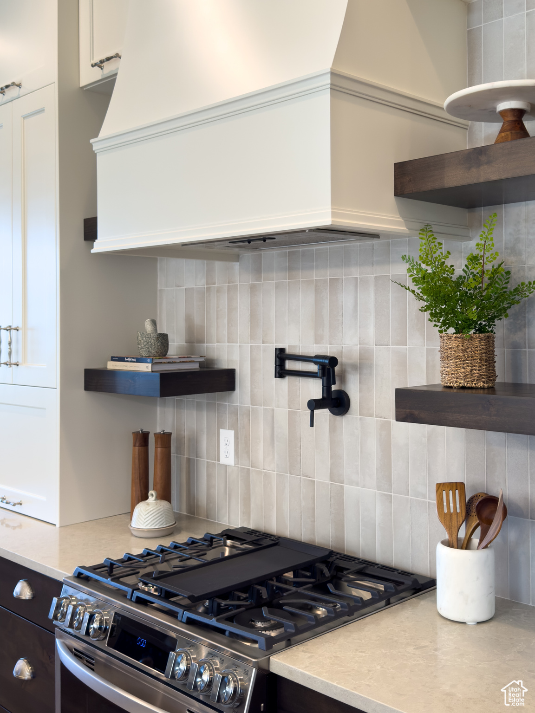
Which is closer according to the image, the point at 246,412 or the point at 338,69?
the point at 338,69

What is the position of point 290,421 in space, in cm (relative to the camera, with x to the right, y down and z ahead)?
(7, 20, 200)

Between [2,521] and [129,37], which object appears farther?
[2,521]

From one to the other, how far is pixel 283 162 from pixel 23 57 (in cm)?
138

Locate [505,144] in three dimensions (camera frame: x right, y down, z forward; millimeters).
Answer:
(457, -407, 1251)

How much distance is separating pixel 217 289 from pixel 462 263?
2.99 ft

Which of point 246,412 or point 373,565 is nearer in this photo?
point 373,565

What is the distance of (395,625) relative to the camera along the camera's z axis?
1406mm

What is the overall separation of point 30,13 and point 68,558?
5.95 ft

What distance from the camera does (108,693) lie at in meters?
1.47

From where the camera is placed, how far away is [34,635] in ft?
6.13

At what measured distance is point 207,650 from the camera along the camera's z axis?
130 centimetres

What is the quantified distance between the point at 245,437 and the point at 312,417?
0.42m

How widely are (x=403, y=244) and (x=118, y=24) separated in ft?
3.85

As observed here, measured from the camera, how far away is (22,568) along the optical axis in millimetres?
1901

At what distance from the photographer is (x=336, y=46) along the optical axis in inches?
51.9

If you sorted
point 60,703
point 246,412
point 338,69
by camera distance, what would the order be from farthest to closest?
point 246,412
point 60,703
point 338,69

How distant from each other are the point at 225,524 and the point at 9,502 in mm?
809

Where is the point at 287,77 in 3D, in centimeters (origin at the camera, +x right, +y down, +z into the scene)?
(4, -60, 140)

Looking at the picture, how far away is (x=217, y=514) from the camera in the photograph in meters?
2.26

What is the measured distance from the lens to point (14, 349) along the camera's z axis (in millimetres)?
2350

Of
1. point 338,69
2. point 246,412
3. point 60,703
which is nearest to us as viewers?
point 338,69

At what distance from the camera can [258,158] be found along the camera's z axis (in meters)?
1.47
